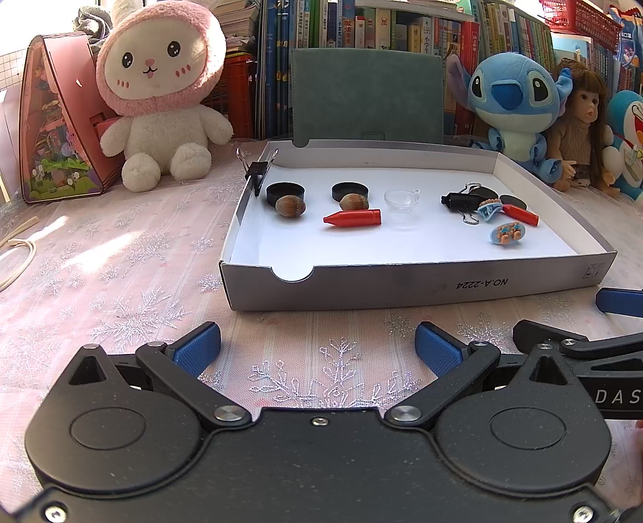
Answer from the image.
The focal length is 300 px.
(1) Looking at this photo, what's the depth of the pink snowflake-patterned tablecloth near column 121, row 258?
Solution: 20 cm.
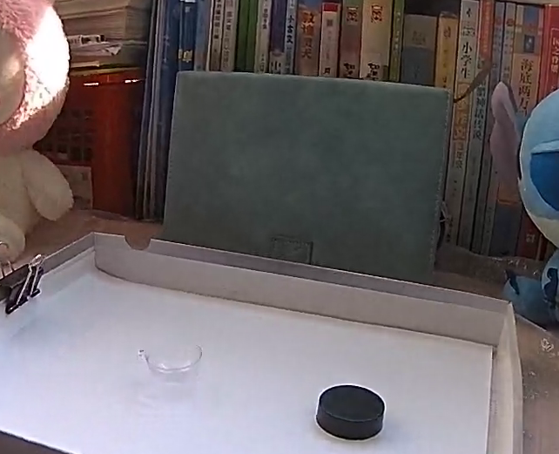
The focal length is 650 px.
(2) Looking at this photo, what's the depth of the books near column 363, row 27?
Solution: 53 cm.
